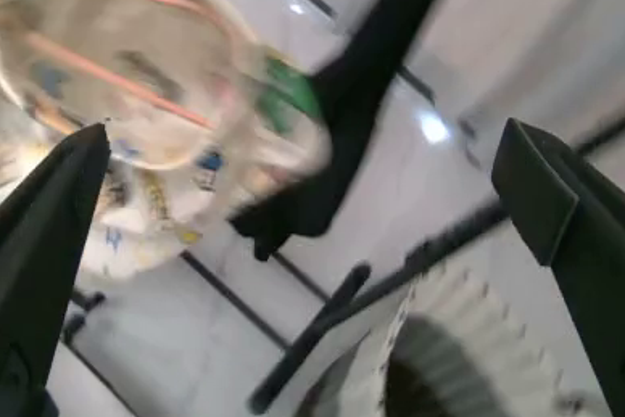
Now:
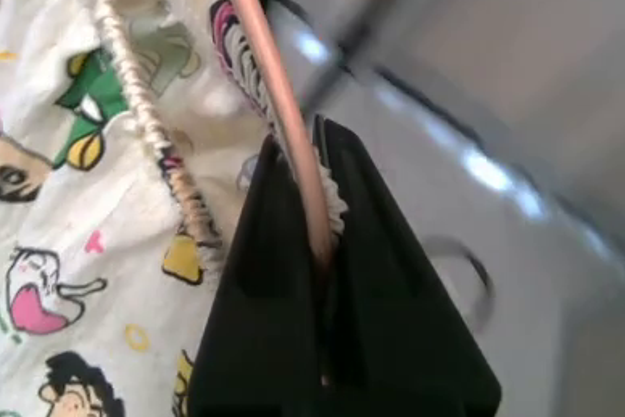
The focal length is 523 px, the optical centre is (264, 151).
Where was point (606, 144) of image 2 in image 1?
out of view
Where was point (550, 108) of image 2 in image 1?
out of view
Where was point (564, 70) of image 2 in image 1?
out of view
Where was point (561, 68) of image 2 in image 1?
out of view
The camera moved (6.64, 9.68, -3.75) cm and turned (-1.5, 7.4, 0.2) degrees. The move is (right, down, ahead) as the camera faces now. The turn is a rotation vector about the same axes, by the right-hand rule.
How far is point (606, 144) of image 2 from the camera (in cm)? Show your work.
Same point in image 1: out of view, so can't triangulate
Estimated depth ~ 132.5 cm
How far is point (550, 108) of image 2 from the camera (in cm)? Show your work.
Same point in image 1: out of view, so can't triangulate
Estimated depth ~ 136.6 cm
